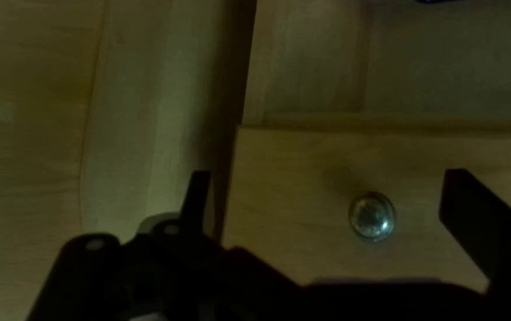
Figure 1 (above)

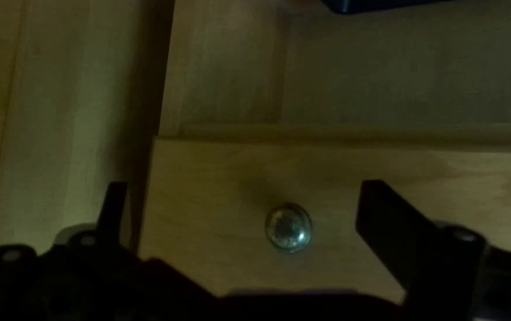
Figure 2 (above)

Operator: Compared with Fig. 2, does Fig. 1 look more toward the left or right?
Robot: left
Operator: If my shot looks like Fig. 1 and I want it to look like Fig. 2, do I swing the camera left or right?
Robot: right
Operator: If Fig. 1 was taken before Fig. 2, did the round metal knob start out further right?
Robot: yes
